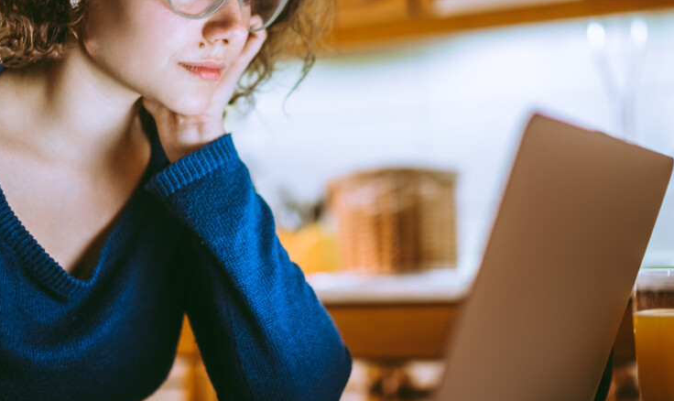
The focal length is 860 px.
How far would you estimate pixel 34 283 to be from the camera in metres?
0.90

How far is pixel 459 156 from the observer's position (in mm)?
2579

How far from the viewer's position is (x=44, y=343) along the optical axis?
909 mm

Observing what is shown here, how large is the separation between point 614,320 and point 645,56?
1844mm

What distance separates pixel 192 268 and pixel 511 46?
5.59ft

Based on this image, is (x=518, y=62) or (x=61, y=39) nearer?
(x=61, y=39)

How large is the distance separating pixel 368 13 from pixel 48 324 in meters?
1.69

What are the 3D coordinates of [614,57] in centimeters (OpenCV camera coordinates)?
(77, -40, 236)

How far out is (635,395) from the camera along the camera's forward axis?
5.90 ft

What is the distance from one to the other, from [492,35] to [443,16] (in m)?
0.25

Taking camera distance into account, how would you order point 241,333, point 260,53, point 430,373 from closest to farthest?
1. point 241,333
2. point 260,53
3. point 430,373

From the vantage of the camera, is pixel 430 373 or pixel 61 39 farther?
pixel 430 373

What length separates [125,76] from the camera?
94cm

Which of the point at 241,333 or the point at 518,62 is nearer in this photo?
the point at 241,333

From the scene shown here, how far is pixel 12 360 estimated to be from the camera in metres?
0.89

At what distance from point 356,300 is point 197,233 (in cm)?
121

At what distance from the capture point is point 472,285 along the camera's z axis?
18.1 inches

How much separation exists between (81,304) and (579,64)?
71.9 inches

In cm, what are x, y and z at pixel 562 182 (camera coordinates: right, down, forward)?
(13, -1, 50)

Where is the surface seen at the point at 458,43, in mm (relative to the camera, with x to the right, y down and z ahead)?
(366, -473, 2576)

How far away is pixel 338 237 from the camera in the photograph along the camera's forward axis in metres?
2.45

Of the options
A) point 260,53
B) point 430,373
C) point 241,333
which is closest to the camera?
point 241,333

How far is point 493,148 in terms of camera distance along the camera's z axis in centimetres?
254
